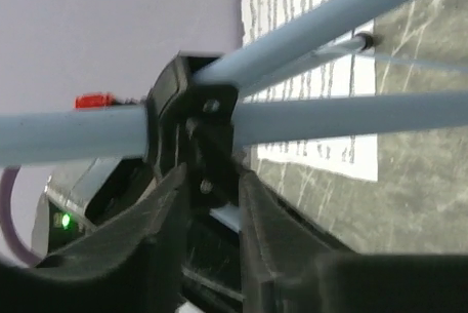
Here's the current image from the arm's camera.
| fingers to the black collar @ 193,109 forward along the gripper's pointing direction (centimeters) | 1.3 |
